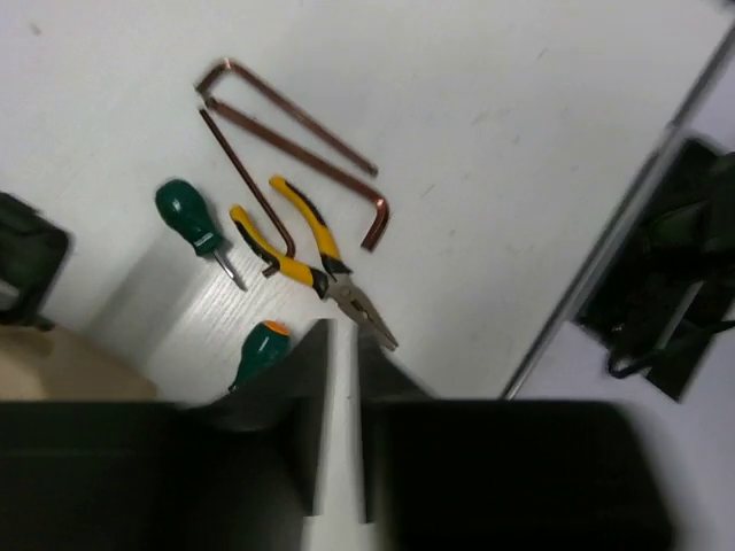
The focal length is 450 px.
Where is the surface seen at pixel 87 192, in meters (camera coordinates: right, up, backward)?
(-0.214, 0.069, -0.353)

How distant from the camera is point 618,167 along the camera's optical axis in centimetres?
39.2

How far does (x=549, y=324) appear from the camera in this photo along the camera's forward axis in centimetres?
37.5

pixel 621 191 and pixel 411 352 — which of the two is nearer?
pixel 411 352

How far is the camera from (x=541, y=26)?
397 mm

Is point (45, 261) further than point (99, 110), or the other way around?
point (99, 110)

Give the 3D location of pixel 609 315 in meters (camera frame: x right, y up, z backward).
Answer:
(0.208, -0.029, -0.373)

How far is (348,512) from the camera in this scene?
1.146 ft

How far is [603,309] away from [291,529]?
0.36m

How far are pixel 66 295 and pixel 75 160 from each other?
10.7 cm

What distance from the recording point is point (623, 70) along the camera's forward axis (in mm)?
401

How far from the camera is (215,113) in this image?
366 millimetres

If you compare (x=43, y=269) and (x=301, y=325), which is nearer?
(x=43, y=269)

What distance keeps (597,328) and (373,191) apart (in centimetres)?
21.7

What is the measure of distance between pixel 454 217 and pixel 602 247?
0.13 meters

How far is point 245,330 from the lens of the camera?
0.35 m

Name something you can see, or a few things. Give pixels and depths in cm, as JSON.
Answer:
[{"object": "hex keys", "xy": [301, 156], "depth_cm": 36.5}, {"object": "pliers", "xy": [325, 276], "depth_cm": 35.0}]

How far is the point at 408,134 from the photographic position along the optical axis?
378 mm
